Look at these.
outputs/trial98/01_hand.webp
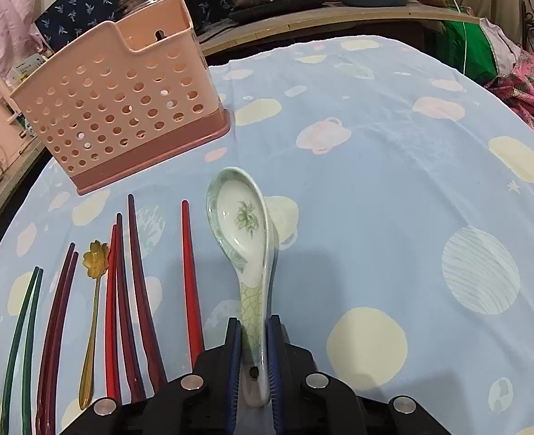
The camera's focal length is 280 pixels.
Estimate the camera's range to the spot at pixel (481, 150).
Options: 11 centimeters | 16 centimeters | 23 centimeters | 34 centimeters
16 centimeters
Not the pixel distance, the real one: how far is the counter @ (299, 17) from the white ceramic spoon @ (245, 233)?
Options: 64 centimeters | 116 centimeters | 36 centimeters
64 centimeters
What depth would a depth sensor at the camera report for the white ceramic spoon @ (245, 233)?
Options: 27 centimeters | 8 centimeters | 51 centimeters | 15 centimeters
15 centimeters
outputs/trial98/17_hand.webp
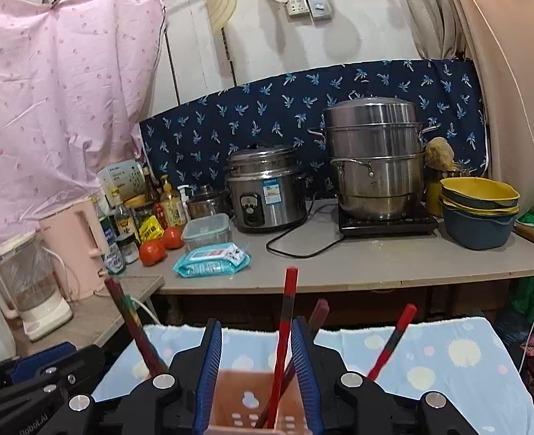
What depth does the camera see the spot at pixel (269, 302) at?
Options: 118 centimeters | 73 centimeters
73 centimeters
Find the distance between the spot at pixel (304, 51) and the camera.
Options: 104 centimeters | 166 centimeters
104 centimeters
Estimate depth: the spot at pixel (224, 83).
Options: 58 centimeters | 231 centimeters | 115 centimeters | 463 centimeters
115 centimeters
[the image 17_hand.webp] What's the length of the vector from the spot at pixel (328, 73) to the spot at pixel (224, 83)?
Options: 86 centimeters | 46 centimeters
46 centimeters
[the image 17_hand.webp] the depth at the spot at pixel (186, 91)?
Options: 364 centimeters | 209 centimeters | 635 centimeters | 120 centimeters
120 centimeters
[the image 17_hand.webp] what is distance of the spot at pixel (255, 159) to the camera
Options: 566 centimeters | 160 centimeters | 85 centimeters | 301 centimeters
85 centimeters
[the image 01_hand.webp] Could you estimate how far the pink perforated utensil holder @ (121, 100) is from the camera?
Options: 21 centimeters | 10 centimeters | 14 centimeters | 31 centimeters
21 centimeters
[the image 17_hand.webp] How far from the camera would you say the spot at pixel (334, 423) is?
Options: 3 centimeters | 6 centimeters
6 centimeters
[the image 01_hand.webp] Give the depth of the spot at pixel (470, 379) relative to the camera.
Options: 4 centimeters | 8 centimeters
8 centimeters
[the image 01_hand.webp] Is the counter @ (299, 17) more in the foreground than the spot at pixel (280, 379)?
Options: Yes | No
No
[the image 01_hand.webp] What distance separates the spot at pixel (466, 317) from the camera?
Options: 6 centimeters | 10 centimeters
10 centimeters
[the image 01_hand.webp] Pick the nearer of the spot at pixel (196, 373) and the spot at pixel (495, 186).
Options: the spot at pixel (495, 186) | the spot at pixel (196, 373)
the spot at pixel (196, 373)
